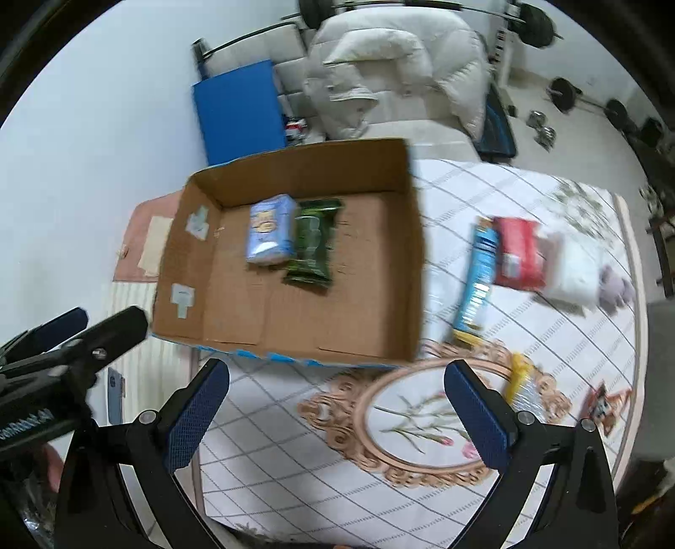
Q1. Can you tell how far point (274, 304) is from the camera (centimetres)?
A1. It's about 36.7 centimetres away.

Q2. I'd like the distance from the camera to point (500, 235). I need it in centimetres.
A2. The camera is 29.9 centimetres from point (500, 235).

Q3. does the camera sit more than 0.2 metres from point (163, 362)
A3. Yes.

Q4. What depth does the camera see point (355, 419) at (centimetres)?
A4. The depth is 31.2 centimetres.

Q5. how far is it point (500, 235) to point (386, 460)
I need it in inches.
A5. My estimate is 13.5 inches.

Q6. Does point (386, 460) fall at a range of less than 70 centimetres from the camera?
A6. Yes.

